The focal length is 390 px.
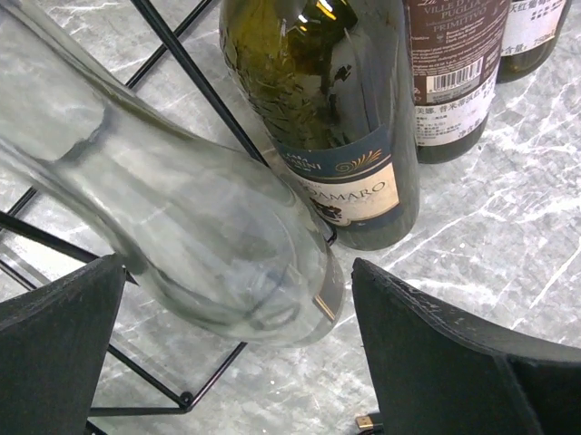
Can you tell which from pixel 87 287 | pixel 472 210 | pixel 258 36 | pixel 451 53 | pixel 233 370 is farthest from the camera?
pixel 472 210

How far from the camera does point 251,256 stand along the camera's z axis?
7.07 inches

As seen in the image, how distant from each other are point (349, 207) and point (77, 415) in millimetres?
164

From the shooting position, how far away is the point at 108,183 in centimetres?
12.2

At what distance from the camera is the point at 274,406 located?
336mm

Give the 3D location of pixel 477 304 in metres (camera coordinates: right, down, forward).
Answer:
(0.174, 0.082, 0.381)

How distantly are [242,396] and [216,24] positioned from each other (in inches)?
11.85

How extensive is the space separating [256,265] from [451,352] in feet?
0.373

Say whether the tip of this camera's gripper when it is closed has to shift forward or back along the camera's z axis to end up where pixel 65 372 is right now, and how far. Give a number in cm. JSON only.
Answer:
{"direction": "back", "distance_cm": 5.0}

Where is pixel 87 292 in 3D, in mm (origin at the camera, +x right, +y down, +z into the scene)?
(-60, 22, 111)

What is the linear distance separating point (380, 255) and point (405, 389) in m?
0.254

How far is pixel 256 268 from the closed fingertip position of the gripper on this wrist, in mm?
35

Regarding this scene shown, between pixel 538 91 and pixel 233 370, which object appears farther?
pixel 538 91

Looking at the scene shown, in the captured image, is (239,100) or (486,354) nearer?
(486,354)

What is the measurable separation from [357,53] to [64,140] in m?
0.106

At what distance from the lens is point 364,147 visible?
0.177 metres

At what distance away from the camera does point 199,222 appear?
0.154m

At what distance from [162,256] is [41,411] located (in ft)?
0.234

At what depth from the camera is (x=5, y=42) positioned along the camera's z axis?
0.293 feet

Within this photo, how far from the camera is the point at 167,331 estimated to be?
305 mm

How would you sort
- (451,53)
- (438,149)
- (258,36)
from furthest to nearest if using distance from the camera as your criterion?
(438,149) → (451,53) → (258,36)

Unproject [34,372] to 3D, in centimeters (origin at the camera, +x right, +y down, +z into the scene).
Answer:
(-5.8, 3.6, 8.3)

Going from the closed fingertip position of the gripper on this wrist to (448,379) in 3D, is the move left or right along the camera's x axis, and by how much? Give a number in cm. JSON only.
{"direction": "right", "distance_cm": 5.1}

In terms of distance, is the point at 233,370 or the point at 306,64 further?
the point at 233,370

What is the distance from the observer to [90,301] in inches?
4.42

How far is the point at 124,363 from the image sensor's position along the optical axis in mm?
290

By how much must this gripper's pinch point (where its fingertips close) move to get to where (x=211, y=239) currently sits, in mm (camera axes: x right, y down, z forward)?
(-13, -9, 14)
